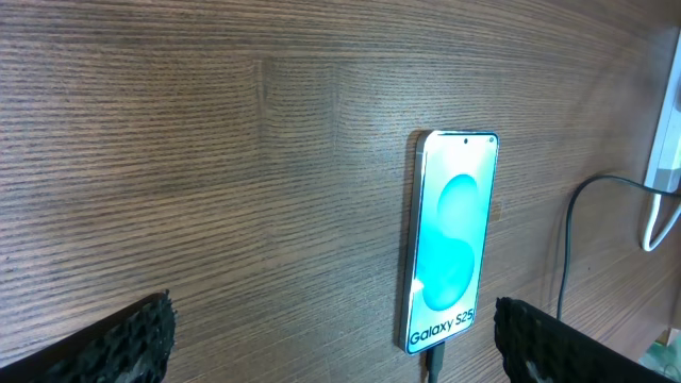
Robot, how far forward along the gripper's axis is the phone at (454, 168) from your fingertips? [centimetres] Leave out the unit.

12.2

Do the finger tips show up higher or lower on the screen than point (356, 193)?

Lower

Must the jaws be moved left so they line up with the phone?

No

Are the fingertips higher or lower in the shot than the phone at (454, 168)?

Lower

